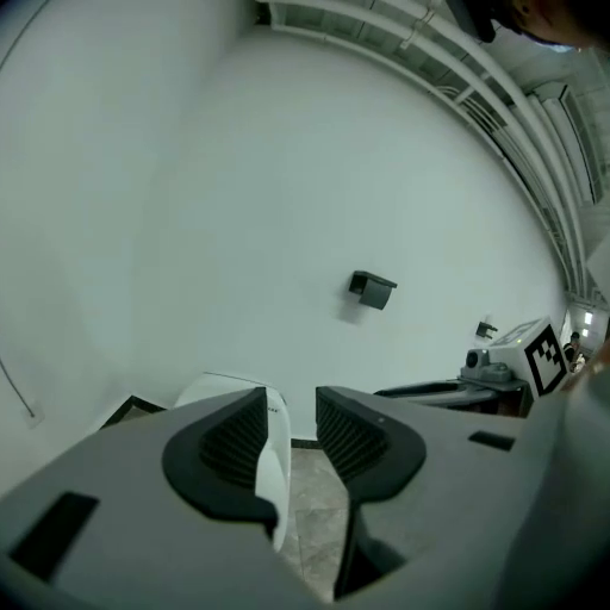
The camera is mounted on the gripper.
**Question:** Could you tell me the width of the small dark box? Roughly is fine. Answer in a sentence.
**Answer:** I'd estimate 13 centimetres.

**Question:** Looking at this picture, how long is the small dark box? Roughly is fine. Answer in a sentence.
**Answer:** It measures roughly 18 centimetres.

